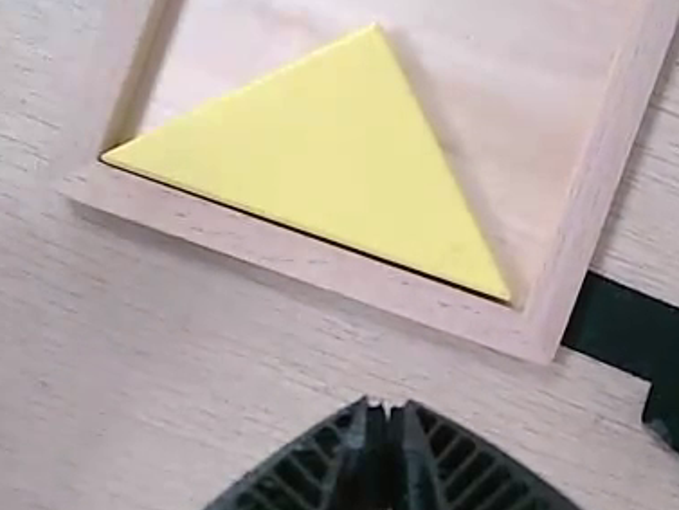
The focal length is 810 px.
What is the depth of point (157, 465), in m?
0.193
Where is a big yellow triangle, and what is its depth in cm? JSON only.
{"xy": [321, 148], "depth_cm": 18.1}
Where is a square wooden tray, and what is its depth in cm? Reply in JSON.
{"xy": [526, 11], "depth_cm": 18.9}
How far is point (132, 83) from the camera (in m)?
0.185
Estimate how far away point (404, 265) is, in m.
0.184
